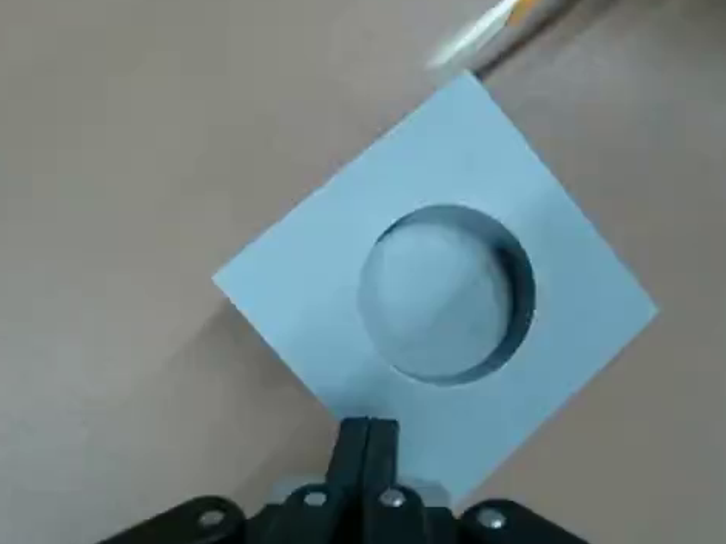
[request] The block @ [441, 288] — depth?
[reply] 17.5 centimeters
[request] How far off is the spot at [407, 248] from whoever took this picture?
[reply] 17.3 centimeters
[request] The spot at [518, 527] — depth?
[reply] 9.8 centimeters
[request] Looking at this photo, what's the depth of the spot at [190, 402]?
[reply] 23.9 centimeters
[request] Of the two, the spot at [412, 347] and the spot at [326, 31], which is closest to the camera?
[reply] the spot at [412, 347]
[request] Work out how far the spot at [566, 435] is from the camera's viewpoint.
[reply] 24.9 centimeters
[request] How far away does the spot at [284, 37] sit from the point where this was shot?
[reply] 23.9 centimeters
